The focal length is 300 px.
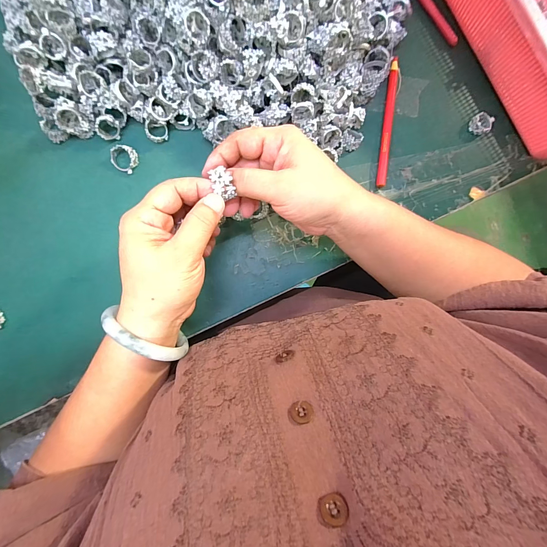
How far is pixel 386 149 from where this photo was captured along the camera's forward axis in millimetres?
318

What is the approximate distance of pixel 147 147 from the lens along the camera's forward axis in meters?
0.30

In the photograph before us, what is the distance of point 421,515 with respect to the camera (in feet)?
0.41

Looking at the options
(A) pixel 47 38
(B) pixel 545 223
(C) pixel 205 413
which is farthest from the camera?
(B) pixel 545 223

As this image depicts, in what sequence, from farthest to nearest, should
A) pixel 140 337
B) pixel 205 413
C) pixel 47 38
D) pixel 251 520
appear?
pixel 47 38, pixel 140 337, pixel 205 413, pixel 251 520

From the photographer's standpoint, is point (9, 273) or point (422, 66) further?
point (422, 66)

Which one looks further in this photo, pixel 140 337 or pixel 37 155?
pixel 37 155

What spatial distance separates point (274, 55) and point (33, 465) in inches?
15.34

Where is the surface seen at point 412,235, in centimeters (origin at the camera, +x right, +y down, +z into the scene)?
(11.3, -3.0, 24.1)

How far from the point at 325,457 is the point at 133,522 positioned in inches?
3.94

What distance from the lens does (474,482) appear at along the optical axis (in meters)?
0.13

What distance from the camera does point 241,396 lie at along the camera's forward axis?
0.585ft

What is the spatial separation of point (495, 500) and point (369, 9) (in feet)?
1.26

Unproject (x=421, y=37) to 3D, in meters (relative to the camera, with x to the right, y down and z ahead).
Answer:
(0.164, -0.261, 0.330)

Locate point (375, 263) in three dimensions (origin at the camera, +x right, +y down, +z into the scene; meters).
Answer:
(0.090, -0.009, 0.264)

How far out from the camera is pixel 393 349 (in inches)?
7.15

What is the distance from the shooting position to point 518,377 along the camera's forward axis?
0.16 meters

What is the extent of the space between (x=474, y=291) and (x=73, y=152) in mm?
394

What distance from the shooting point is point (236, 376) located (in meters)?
0.19

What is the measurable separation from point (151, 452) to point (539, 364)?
23.5 centimetres

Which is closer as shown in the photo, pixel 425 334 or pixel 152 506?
pixel 152 506

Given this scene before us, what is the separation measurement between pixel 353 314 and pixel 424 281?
92 mm

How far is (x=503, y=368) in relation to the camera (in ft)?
0.54
